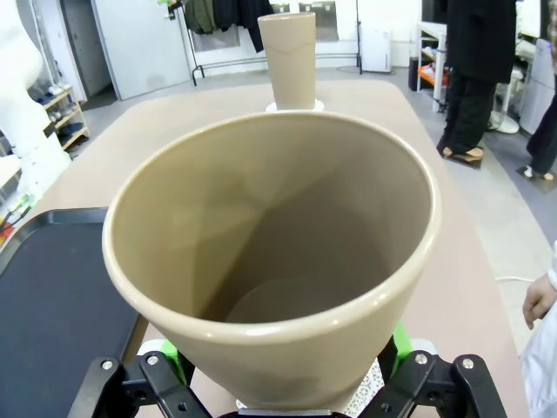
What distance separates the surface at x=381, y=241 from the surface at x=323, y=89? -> Roughly 515 millimetres
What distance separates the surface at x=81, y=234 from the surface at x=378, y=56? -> Roughly 3613 millimetres
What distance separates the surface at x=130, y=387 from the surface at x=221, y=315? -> Roughly 65 millimetres
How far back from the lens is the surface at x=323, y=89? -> Roughly 560 millimetres
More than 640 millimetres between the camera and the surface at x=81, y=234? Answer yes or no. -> No
